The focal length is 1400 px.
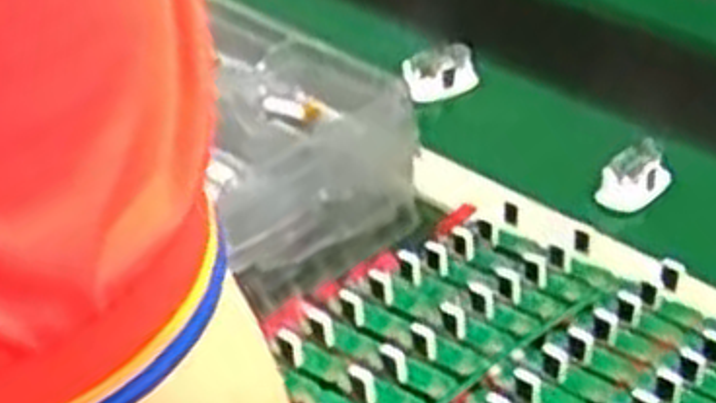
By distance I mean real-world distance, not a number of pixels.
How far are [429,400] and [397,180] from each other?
17.5cm

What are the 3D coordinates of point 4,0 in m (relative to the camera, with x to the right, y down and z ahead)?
(-0.052, -0.029, 0.209)

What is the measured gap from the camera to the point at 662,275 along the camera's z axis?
0.738 m

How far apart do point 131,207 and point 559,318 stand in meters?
0.494

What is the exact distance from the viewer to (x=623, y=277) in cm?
73.5

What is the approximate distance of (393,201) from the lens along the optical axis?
2.616 ft

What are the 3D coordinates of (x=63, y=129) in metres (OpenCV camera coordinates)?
(-0.046, -0.011, 0.223)

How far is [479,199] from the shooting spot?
82.1 centimetres

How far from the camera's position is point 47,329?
0.751 ft

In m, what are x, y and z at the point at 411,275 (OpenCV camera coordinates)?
(0.028, 0.039, 0.731)

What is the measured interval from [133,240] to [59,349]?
22mm

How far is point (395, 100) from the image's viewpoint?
0.815 metres

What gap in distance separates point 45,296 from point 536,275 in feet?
1.750

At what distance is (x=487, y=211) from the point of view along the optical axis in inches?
31.55

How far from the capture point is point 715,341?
684 millimetres

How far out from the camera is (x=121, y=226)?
0.237 metres
